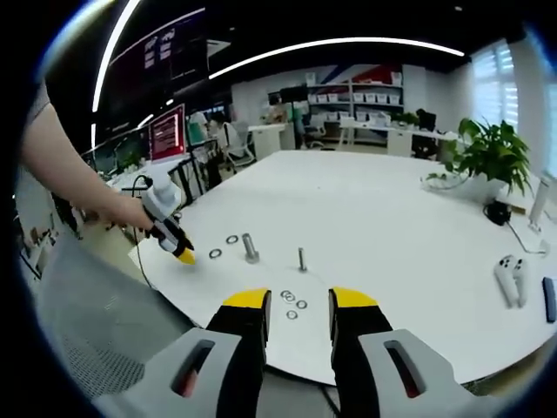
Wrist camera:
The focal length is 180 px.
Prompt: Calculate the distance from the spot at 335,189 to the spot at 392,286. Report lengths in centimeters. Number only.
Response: 43.6

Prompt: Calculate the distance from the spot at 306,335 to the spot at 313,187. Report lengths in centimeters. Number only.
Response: 53.9

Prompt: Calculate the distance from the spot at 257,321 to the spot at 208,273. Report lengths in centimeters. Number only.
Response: 34.7

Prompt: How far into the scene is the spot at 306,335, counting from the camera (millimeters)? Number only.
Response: 233

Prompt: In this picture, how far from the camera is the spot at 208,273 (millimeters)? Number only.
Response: 363

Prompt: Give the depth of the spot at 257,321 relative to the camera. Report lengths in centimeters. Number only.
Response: 7.4

